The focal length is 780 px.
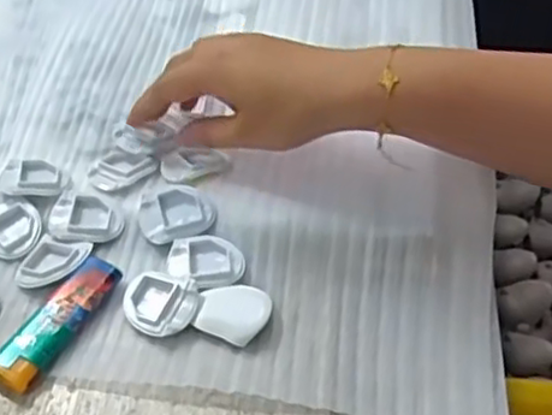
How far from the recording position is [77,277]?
389mm

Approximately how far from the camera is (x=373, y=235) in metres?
0.41

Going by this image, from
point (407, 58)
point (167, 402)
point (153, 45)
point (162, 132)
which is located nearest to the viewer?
point (167, 402)

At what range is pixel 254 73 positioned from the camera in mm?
410

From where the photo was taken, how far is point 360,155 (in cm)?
43.9

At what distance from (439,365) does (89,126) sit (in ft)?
0.83

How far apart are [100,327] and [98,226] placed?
0.06 m

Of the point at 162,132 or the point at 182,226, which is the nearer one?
the point at 182,226

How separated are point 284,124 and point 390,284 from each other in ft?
0.33

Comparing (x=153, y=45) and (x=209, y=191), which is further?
(x=153, y=45)

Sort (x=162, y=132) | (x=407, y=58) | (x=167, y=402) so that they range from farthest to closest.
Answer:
(x=162, y=132)
(x=407, y=58)
(x=167, y=402)

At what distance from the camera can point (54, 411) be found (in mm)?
350

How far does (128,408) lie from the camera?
352 mm

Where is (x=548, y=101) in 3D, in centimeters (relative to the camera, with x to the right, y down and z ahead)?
(13.1, -5.1, 38.0)

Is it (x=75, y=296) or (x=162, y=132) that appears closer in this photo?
(x=75, y=296)

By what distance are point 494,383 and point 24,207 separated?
264 millimetres

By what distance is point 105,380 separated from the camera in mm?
358

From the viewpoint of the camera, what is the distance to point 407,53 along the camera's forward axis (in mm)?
399

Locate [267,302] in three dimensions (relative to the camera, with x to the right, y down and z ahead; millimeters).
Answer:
(-4, 48, 390)

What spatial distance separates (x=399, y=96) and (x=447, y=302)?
4.33 inches

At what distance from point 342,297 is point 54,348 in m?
0.14

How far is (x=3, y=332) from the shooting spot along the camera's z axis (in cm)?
37.7

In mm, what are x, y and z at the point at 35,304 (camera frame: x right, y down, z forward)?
(-122, 50, 391)
